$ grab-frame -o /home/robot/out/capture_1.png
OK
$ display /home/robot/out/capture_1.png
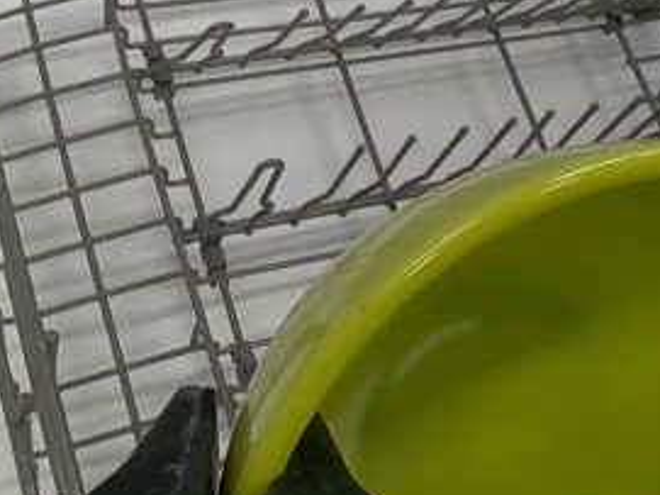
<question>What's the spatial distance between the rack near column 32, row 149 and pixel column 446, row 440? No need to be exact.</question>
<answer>Around 15 inches.</answer>
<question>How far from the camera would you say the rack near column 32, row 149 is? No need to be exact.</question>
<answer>Around 20 inches.</answer>
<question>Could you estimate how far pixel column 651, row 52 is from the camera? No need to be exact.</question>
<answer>Around 26 inches.</answer>
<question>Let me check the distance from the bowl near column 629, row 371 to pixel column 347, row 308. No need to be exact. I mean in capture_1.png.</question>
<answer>Around 3 inches.</answer>
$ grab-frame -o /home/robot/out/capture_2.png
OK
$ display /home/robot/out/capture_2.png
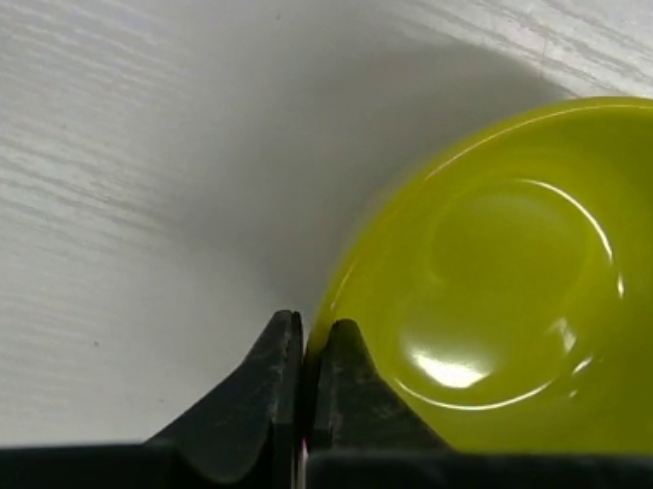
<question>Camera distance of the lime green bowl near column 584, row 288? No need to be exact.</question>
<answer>Around 7 inches.</answer>
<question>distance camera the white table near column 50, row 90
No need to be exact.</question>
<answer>Around 6 inches.</answer>
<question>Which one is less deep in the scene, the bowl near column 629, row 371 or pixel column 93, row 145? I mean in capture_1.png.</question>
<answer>The bowl near column 629, row 371.</answer>
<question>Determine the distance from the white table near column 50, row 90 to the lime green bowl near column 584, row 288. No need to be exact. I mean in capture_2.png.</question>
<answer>Around 5 inches.</answer>
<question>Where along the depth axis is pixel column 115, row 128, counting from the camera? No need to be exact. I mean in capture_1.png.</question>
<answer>Around 20 inches.</answer>
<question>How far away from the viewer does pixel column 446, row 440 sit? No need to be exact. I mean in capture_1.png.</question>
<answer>Around 7 inches.</answer>
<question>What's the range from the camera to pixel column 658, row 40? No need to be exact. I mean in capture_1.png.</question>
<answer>Around 26 inches.</answer>
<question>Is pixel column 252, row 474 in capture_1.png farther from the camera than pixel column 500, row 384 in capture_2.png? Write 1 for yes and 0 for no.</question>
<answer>0</answer>
